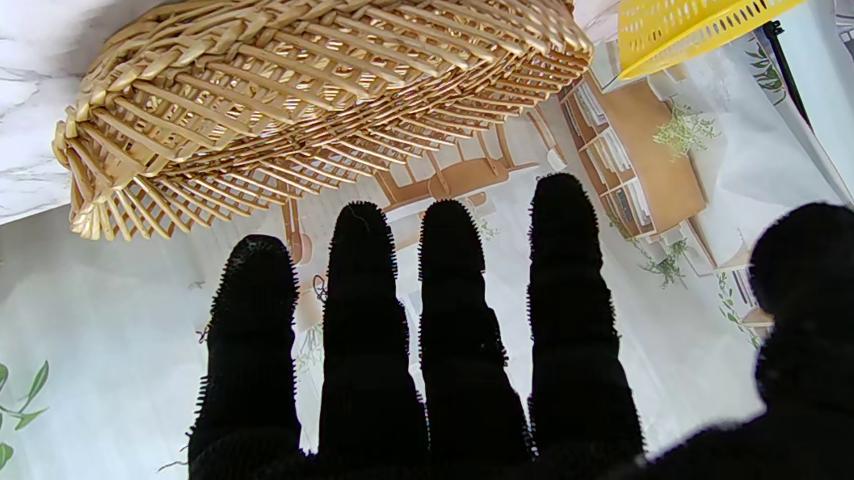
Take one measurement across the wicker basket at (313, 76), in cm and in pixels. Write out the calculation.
True size ≈ 26.6 cm
Edge pixels: (53, 153), (572, 7)
Size in pixels = √((572 - 53)² + (153 - 7)²) = 539 px
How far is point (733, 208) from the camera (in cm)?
108.3
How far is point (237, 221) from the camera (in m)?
0.633
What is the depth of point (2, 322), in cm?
51.4
